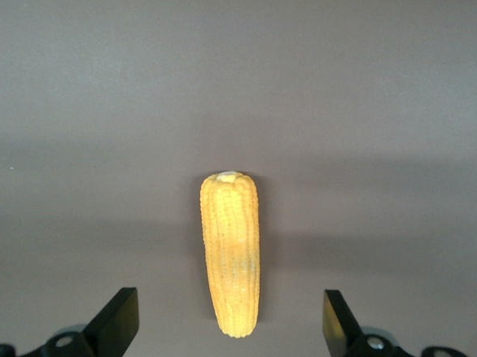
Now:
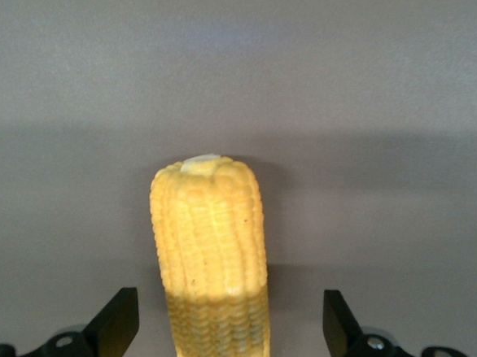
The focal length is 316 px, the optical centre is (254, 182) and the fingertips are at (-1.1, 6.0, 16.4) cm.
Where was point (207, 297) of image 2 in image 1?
[228, 243]
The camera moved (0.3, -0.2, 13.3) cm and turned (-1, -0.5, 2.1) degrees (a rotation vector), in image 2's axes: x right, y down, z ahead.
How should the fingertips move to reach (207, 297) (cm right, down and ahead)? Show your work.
Match in image 1: (228, 243)
Lens distortion: small
With the camera's turn undone = (228, 243) rotated by (1, 0.5, -2.1) degrees = (233, 238)
Disparity in y = 238 - 297 = -59 px
Pixels from centre = 238 - 182 = 56 px
Depth = (focal length * move down - pixels from centre * move ahead) / disparity = (316 * (-0.2) - 56 * 13.3) / (-59) = (-63.2 - 744.8) / (-59) = -808 / (-59) = 13.7 cm
Right of the camera = (x - centre x) * depth / focal length = (207 - 254) * 13.7 / 316 = -2.0 cm
Down from the camera = (y - centre y) * depth / focal length = (297 - 182) * 13.7 / 316 = 5.0 cm
From the fingertips = (right, down, depth) - fingertips = (-2.0, 5.0, 13.7) - (-1.1, 6.0, 16.4) = (-0.9, -1.0, -2.7) cm
Between the fingers? maybe
